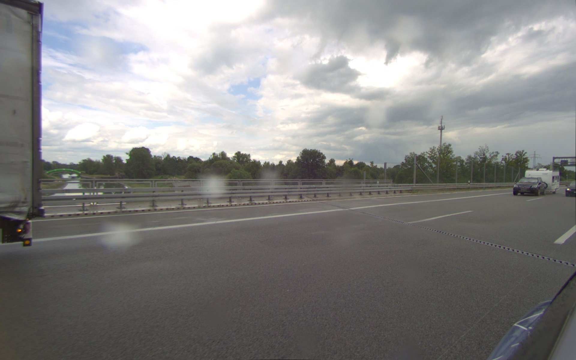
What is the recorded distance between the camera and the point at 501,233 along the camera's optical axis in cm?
785

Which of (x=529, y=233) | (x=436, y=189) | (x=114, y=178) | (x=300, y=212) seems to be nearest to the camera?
(x=529, y=233)

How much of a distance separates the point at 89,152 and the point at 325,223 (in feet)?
21.0

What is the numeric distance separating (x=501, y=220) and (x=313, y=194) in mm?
12125

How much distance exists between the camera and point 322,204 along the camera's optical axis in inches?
601

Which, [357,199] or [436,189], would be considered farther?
[436,189]

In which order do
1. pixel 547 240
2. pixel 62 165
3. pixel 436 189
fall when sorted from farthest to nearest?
pixel 436 189
pixel 547 240
pixel 62 165

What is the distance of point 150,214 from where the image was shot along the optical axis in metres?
11.0

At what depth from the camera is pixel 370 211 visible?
12466 mm

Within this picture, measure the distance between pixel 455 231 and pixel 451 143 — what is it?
8233 centimetres

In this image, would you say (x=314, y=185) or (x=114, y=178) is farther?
(x=314, y=185)

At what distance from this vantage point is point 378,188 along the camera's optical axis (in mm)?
24884

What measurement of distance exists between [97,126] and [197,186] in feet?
32.5

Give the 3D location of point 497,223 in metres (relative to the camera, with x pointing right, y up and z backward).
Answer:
(6.88, -1.44, -9.60)

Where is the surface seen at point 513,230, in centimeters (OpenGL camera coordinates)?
(635, -143, -823)

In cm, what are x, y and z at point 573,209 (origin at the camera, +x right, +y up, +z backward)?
(1374, -152, -1415)

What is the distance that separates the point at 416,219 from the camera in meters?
10.3

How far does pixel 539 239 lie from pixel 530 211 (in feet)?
25.4

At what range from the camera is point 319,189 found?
20290 mm

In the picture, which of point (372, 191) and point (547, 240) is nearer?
point (547, 240)

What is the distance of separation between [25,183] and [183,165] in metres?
3.39

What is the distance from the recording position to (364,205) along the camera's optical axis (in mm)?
15084

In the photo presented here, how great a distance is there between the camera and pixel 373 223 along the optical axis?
935 cm
